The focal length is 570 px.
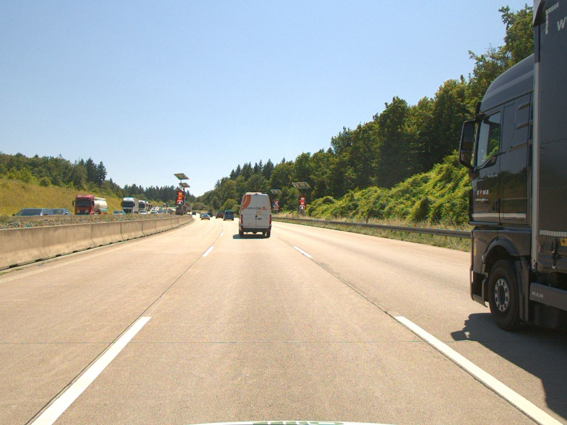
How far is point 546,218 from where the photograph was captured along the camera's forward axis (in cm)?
684

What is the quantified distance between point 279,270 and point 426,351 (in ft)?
30.1

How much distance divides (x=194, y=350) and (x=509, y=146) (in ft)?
15.7

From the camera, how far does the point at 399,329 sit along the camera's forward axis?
7.65 metres

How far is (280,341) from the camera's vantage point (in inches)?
272

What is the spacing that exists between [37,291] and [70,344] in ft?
16.2

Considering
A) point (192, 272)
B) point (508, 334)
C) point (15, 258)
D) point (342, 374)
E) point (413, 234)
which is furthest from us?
point (413, 234)

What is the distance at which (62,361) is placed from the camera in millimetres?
5873

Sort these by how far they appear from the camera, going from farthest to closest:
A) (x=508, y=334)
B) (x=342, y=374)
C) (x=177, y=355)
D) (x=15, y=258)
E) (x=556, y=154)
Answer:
(x=15, y=258), (x=508, y=334), (x=556, y=154), (x=177, y=355), (x=342, y=374)

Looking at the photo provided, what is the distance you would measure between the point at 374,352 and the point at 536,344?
204cm

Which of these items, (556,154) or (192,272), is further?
(192,272)

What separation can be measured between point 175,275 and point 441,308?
6.96 m

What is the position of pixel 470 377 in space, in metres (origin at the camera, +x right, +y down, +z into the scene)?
(1.76, 1.48, 5.44)

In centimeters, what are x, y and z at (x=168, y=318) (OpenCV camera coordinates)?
(-169, 149, 841)

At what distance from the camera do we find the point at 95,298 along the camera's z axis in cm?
1026

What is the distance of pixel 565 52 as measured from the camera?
22.1 ft

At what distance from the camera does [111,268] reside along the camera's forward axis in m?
15.7

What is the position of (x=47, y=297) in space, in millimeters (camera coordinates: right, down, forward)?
(-4271, 1468, 10239)

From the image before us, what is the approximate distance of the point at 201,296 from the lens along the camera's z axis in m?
10.4

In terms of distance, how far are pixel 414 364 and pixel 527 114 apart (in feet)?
11.8

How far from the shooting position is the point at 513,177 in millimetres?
7715

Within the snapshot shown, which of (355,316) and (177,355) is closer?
(177,355)

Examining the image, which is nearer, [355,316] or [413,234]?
[355,316]
